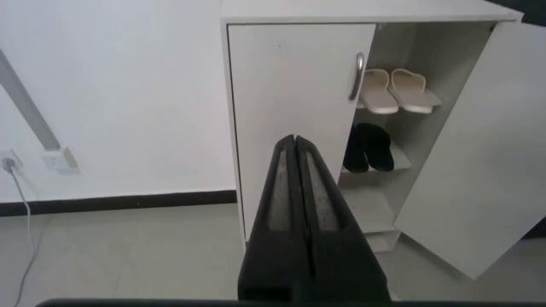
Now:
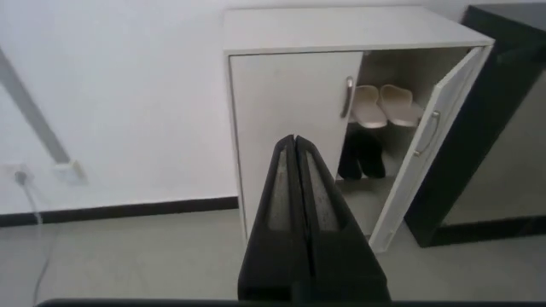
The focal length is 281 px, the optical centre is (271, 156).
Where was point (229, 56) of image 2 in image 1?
[227, 25]
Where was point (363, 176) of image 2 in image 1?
[370, 168]
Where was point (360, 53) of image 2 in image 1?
[373, 25]
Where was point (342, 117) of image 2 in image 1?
[351, 99]
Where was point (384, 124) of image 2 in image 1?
[395, 109]
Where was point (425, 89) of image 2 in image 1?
[439, 74]
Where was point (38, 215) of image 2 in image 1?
[27, 205]
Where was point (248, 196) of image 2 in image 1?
[246, 190]
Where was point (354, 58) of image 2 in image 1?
[366, 31]
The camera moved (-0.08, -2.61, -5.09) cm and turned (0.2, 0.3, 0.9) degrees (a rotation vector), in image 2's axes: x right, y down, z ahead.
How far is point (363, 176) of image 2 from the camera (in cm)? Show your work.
Match in image 1: (370, 168)
Lens distortion: small
With the camera's turn undone = (370, 168) rotated by (-0.2, -0.3, -0.9) degrees = (369, 167)
Disparity in y = 167 − 176 = -9 px, too small to triangulate
Estimated depth ≈ 82.2 cm
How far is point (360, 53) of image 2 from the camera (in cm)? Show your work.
Match in image 1: (373, 25)
Lens distortion: small
With the camera's turn undone = (373, 25) rotated by (-0.2, -0.3, -0.9) degrees = (369, 25)
Disparity in y = 25 − 53 = -28 px
Pixels from centre = 25 − 156 = -131 px
Depth = (focal length × move down − pixels from centre × move ahead) / disparity = (281 × (-2.61) − (-131) × (-5.09)) / (-28) = (-733.41 − 666.79) / (-28) = -1400.2 / (-28) = 50.0 cm
